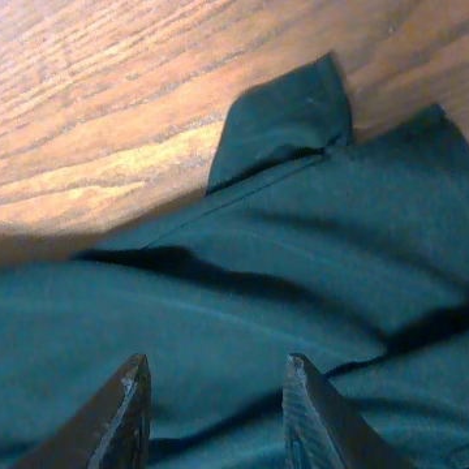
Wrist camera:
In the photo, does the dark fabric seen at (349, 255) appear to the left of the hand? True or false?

False.

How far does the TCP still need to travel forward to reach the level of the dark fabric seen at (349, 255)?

11.1 centimeters.

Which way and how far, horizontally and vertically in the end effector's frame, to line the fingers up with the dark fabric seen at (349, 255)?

Right by 6.4 centimeters and down by 2.5 centimeters.

